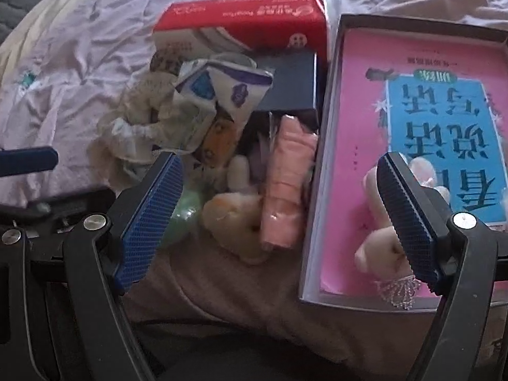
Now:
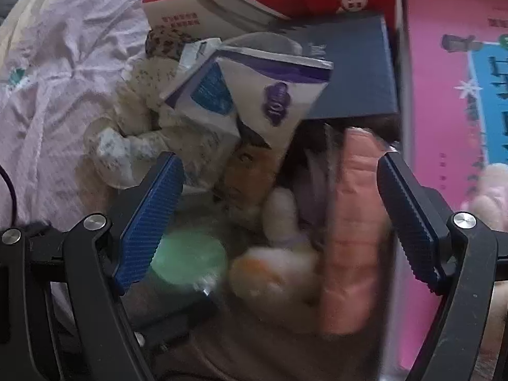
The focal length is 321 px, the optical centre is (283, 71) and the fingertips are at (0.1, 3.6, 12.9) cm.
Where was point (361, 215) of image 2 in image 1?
[288, 166]
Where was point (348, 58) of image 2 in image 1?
[288, 75]
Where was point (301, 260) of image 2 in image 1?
[250, 198]
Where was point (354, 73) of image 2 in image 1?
[291, 83]
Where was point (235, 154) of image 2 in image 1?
[213, 124]
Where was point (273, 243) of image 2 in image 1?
[233, 190]
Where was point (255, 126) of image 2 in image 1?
[226, 107]
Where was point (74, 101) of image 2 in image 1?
[87, 101]
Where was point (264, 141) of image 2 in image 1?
[231, 116]
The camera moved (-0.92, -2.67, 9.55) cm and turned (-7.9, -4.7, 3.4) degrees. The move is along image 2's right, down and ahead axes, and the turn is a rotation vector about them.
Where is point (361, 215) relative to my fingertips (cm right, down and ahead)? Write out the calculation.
Same point in image 1: (288, 166)
Lens distortion: too large to triangulate
Depth ≈ 12.6 cm
Right of the camera ≈ 3.4 cm
Down from the camera ≈ 6.2 cm
From the fingertips = (right, down, depth) - fingertips = (3.4, 6.2, 12.6) - (0.1, 3.6, 12.9) = (3.3, 2.6, -0.3) cm
Between the fingers? no
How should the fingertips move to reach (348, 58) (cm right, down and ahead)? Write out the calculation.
Same point in image 1: (288, 75)
Lens distortion: small
Without the rotation = (288, 75) rotated by (7.9, 4.7, -3.4) degrees = (314, 29)
Shift in x = 314 - 348 = -34 px
Pixels from centre = 314 - 283 = 31 px
Depth = (focal length * move right - pixels from centre * move ahead) / shift = (321 * (-0.92) - 31 * 9.55) / (-34) = (-295.32 - 296.05) / (-34) = -591.37 / (-34) = 17.4 cm
Right of the camera = (x - centre x) * depth / focal length = (348 - 283) * 17.4 / 321 = 3.5 cm
Down from the camera = (y - centre y) * depth / focal length = (58 - 71) * 17.4 / 321 = -0.7 cm
From the fingertips = (right, down, depth) - fingertips = (3.5, -0.7, 17.4) - (0.1, 3.6, 12.9) = (3.4, -4.3, 4.5) cm
Between the fingers? no
